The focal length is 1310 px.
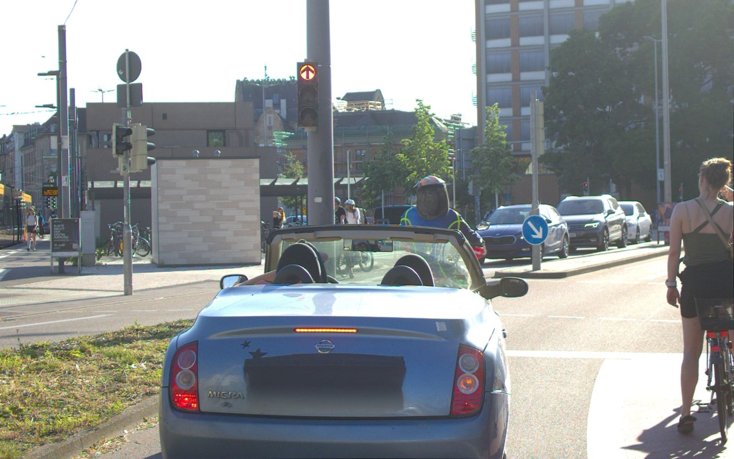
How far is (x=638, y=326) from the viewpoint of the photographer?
1648cm

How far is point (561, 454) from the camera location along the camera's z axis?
8.11 m

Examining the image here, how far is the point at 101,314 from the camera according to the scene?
19.6 metres

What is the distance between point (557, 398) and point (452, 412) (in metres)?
4.94

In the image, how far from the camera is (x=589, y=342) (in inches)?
576

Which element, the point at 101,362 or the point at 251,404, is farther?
the point at 101,362

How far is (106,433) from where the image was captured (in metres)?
8.26

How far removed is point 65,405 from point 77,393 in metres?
0.59

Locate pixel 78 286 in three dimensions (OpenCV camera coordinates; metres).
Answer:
(-5.77, 1.23, 26.47)

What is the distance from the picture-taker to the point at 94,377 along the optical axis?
10550mm

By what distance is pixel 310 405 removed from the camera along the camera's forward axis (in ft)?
19.4

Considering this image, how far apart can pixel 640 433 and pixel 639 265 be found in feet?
71.2

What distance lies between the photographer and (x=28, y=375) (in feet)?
34.7

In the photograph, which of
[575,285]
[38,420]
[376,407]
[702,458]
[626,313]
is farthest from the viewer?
[575,285]

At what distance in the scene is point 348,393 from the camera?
580cm

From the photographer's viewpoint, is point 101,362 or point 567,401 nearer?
point 567,401

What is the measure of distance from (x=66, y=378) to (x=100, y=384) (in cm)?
46

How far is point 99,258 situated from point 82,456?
27.2 meters

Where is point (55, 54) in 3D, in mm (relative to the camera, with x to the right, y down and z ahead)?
(-8807, -4820, 37313)

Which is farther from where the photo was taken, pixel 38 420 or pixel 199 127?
pixel 199 127

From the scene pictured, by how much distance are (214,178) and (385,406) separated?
29.1 meters

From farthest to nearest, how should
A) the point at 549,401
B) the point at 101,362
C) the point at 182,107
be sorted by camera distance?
the point at 182,107 → the point at 101,362 → the point at 549,401

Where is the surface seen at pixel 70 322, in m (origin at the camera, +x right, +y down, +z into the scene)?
(-4.16, 1.36, 18.49)
